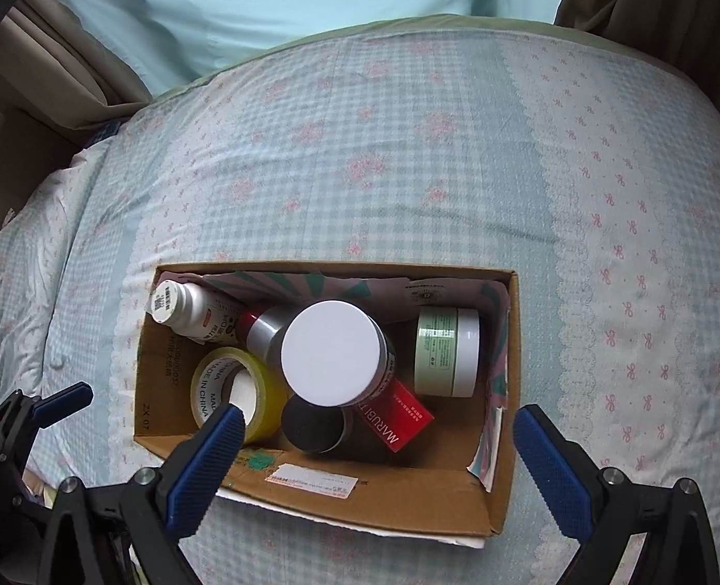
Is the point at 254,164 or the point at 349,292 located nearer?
the point at 349,292

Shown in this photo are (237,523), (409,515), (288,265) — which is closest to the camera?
(409,515)

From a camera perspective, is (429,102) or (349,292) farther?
(429,102)

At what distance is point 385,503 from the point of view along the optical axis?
6.69 inches

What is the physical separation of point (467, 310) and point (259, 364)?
0.178 metres

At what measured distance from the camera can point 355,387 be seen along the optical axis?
17.7 cm

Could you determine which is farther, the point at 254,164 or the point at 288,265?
the point at 254,164

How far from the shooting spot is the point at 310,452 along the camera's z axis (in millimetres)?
227

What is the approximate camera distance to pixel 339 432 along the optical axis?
0.229m

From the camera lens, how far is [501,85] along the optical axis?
31.3 centimetres

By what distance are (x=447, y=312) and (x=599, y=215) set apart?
0.664ft

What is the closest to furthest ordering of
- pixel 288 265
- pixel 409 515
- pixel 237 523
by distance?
pixel 409 515 → pixel 288 265 → pixel 237 523

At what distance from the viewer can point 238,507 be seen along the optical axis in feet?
0.862

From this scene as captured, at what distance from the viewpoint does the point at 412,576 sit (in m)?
0.201

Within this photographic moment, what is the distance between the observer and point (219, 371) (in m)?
0.282

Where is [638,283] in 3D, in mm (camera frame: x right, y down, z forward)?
(264, -15, 216)

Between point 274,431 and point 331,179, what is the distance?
10.40 inches

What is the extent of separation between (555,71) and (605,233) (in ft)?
0.866

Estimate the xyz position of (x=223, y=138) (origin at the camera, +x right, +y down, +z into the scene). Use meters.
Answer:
(-0.213, -0.240, 0.418)

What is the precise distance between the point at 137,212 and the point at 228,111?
0.755 feet

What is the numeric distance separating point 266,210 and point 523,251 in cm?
27.5

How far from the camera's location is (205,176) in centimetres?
40.1

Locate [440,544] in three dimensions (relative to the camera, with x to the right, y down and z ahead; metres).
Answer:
(0.068, 0.220, 0.206)
